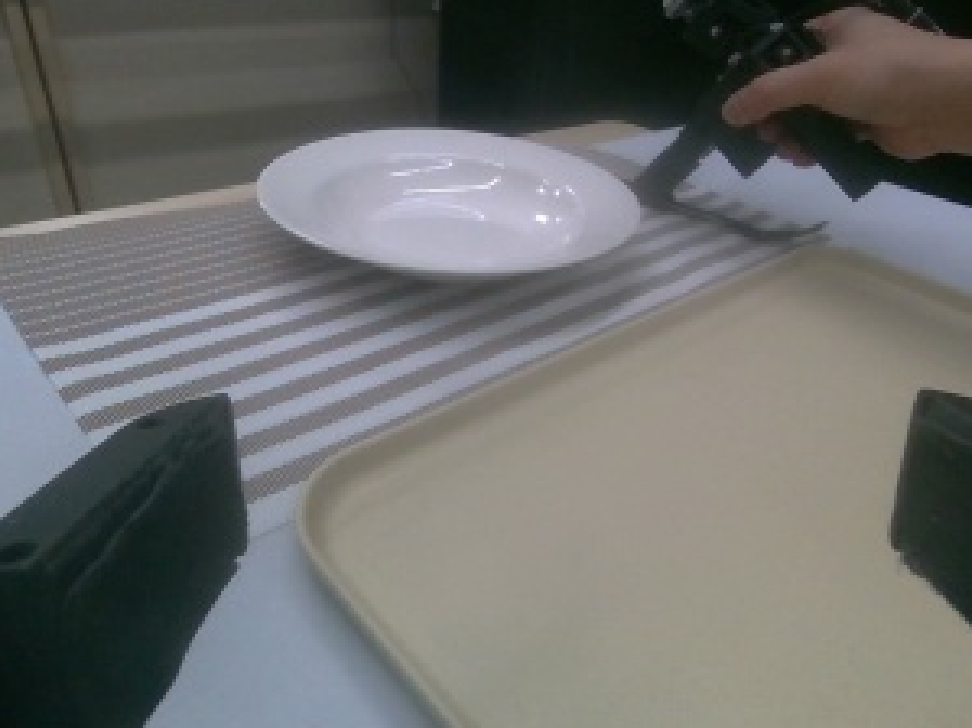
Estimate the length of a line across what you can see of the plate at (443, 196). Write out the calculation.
Real size: about 20.9 cm
Opposite edges: (258, 184), (639, 222)
Size in pixels = sqrt((639 - 258)^2 + (222 - 184)^2) = 383 px
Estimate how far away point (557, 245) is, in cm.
40.0
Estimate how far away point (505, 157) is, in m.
0.470
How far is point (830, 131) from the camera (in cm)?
41.2
